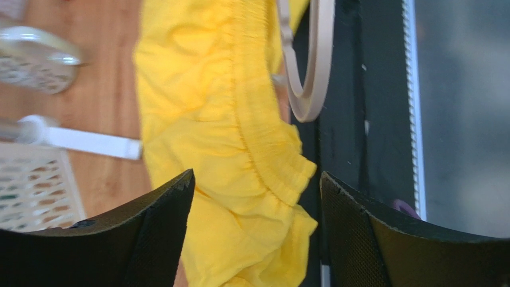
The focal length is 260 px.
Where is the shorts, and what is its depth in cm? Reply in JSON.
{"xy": [227, 119], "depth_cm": 31.0}
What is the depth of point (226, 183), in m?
0.28
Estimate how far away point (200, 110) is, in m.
0.33
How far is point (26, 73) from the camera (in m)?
0.35
